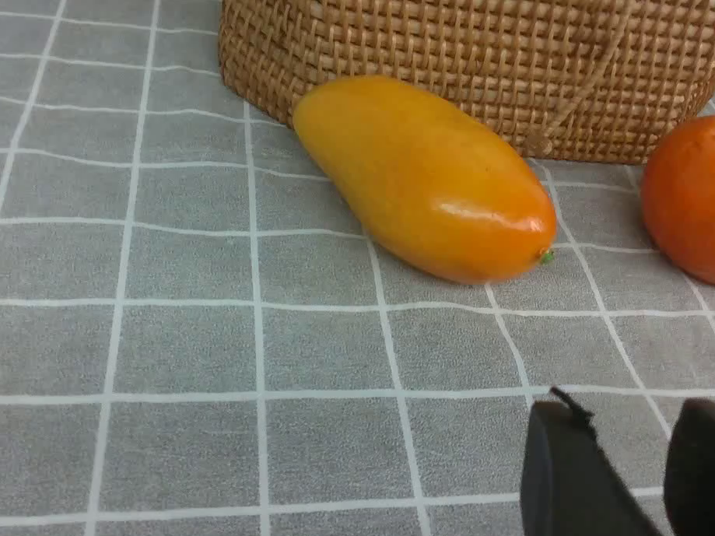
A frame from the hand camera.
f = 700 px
Is point <275, 393> farther from the camera than point <122, 120>? Write 1 for yes and 0 for no.
=> 0
What's the camera depth reading for point <545, 38>? (in cm) Just the number.
=> 31.1
Where along the depth axis is the tan wicker basket at <473, 57>, counting from the camera? (in cm) Just the number.
=> 31.2
Tell me how far into the scene point <240, 68> sits, measured from the camera. (in cm) Just the number.
=> 35.8
